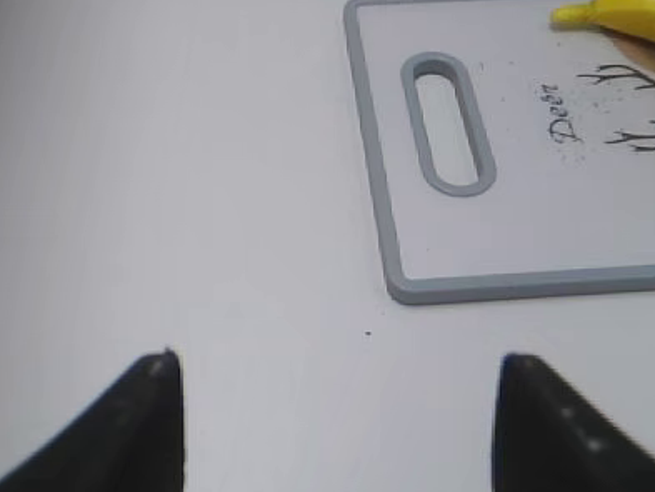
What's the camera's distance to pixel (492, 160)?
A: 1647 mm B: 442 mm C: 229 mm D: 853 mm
B
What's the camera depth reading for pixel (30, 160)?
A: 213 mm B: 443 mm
B
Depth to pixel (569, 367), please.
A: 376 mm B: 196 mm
A
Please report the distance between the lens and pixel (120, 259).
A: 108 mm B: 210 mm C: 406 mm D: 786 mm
C
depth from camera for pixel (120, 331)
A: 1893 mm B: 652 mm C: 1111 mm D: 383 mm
D
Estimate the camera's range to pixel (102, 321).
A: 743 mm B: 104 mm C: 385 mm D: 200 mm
C
